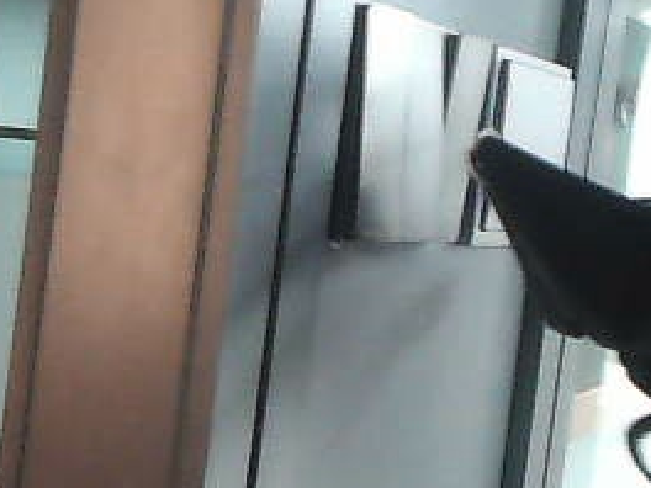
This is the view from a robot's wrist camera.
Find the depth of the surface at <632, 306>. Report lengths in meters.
0.370 meters

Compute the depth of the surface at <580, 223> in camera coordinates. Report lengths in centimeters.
37.3 centimeters

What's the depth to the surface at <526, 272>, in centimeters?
39.3 centimeters

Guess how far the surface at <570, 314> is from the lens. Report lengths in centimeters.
38.1 centimeters

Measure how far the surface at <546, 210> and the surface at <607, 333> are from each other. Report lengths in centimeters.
4.6 centimeters

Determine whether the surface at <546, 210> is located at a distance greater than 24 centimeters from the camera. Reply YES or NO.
YES

